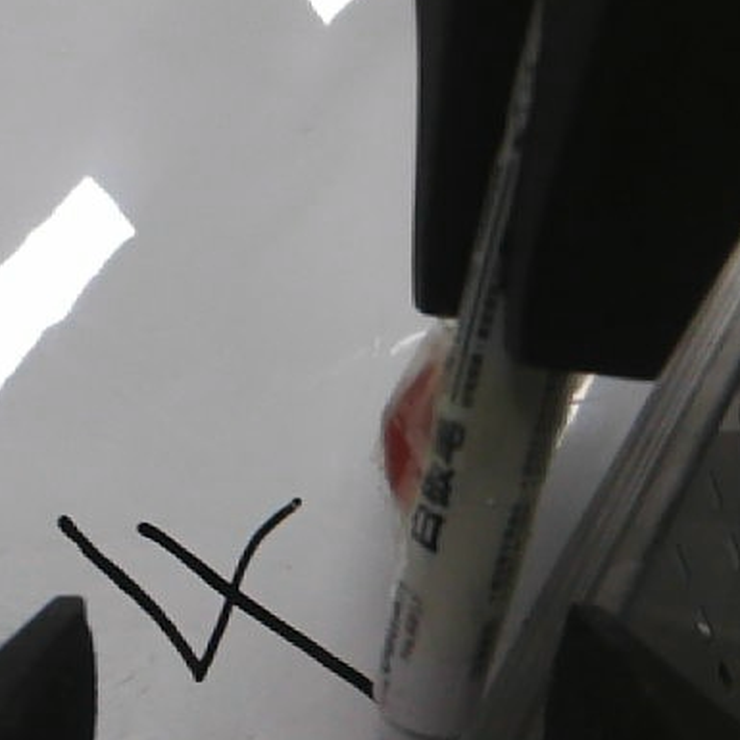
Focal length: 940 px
For the fingers to line up with the short black stroke, the hand should shift 20 millimeters left.
For the fingers to line up with the marker at pixel [500, 412], the hand should shift 23 millimeters right.
For the fingers to line up with the whiteboard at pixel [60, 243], the hand should shift 68 millimeters left.
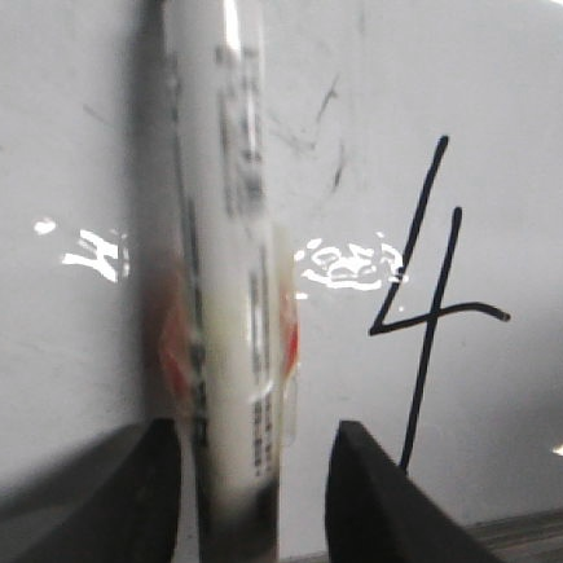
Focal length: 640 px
For the fingers to line up with the whiteboard at pixel [13, 245], the hand should shift 42 millimeters left.
For the fingers to line up with the marker at pixel [234, 285], the hand should shift 4 millimeters left.
